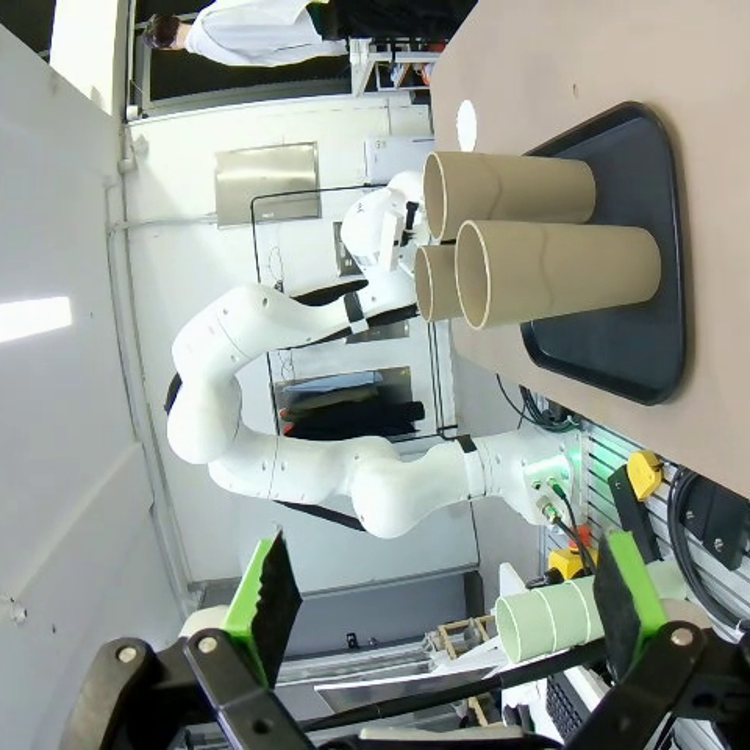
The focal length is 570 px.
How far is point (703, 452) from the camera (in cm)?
41.8
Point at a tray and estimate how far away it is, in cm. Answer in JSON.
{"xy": [619, 350], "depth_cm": 53.0}
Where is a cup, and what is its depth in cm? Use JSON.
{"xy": [466, 186], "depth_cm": 47.5}
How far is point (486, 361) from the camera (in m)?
0.955
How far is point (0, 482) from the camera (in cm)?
198.8
